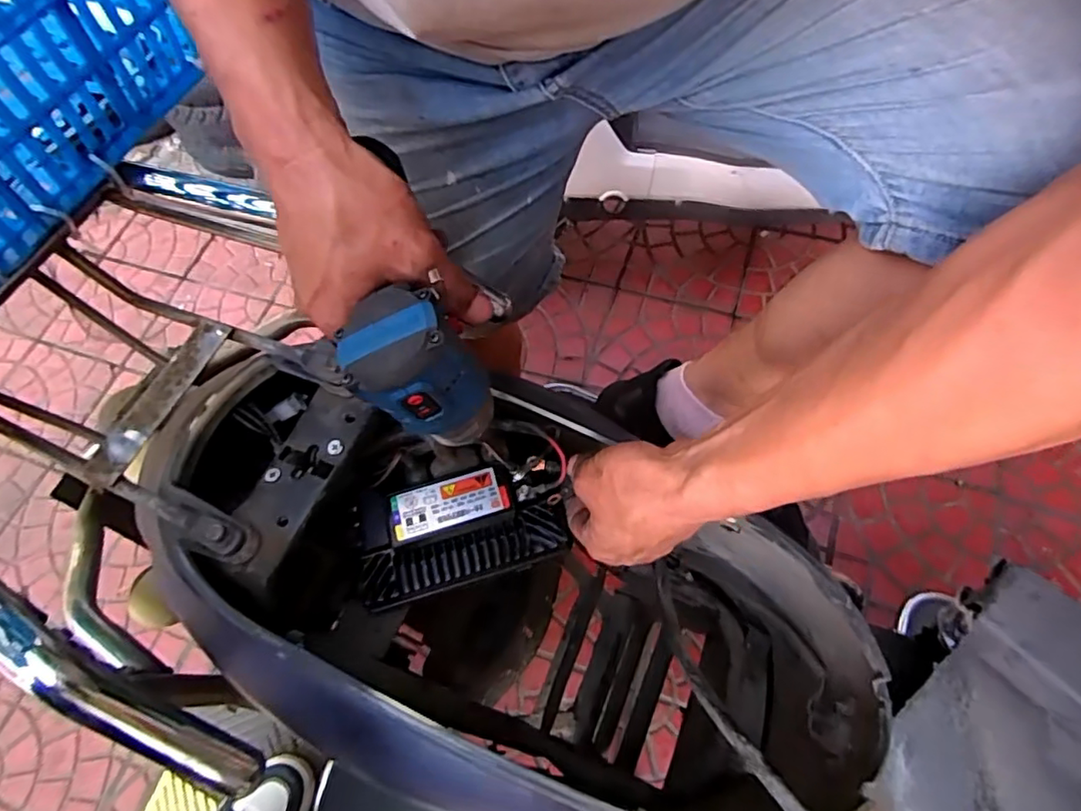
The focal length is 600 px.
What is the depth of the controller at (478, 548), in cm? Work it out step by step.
Endpoints: (361, 556), (564, 513)
True size ≈ 15.5 cm
Size in pixels = √((564 - 361)² + (556 - 513)²) = 208 px
Depth = focal length · true size / size in pixels = 600 · 15.5 / 208 = 44.7 cm
